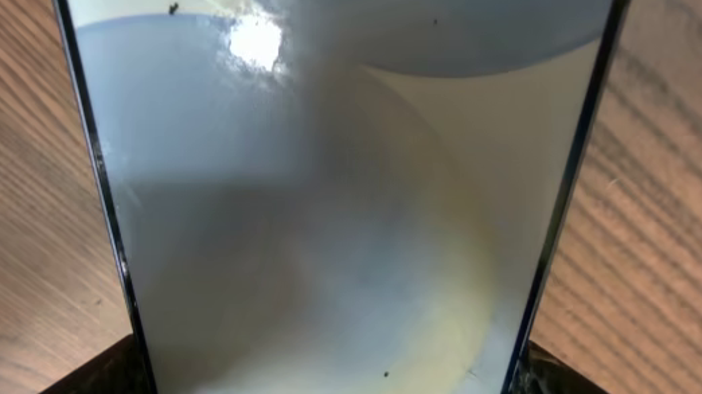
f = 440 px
If I'm looking through this camera, how far away is the surface at (x=295, y=260)? (in inches) Leave out the unit. 2.9
The surface at (x=86, y=238) from the surface at (x=195, y=322), distance? (in inches) Leave out the unit. 4.3
Tell me the distance between the surface at (x=484, y=167) and the surface at (x=566, y=237). (in inches) Leave out the unit. 3.6
What's the range from the camera to the surface at (x=86, y=238)? (in inches) Leave out the unit. 6.3
Measure how far the surface at (x=377, y=127) and the surface at (x=295, y=260) are from each other. (in inches) Leave out the unit. 1.0
